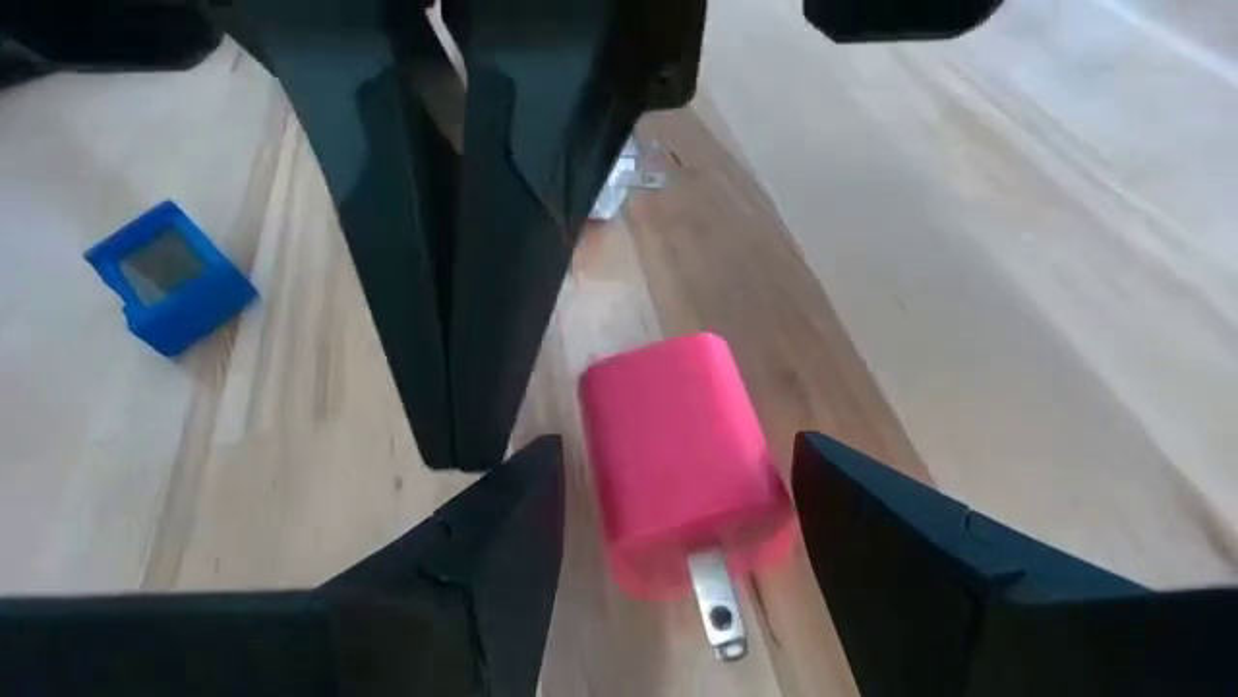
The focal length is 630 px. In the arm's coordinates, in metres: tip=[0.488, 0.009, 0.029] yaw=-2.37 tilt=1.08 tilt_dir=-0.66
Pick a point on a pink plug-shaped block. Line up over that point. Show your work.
Pink plug-shaped block: pixel (676, 455)
Where the gripper would land: (692, 454)
Offset right in the image ≈ -0.003 m
Offset up in the image ≈ -0.001 m
Image right, in the arm's axes = (cos(yaw), sin(yaw)) = (cos(-2.37), sin(-2.37)) = (-0.717, -0.697)
Image up, in the arm's axes = (-sin(yaw), cos(yaw)) = (0.697, -0.717)
Move = offset right * image right + offset up * image up = -0.003 * (-0.717, -0.697) + (-0.001) * (0.697, -0.717) = (0.001, 0.003) m
Goal = tip + move = (0.488, 0.009) + (0.001, 0.003) = (0.489, 0.012) m
Distance to move = sqrt(0.001^2 + 0.003^2) = 0.003 m
Already lined up (within 0.02 m)? 0.003 < 0.02, so yes
